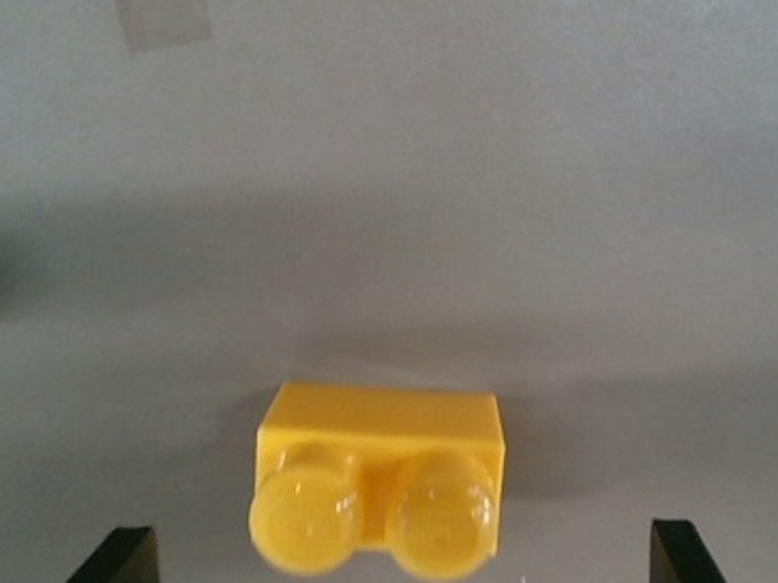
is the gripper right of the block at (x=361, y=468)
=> yes
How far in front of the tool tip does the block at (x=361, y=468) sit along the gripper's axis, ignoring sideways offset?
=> 4.2 cm.
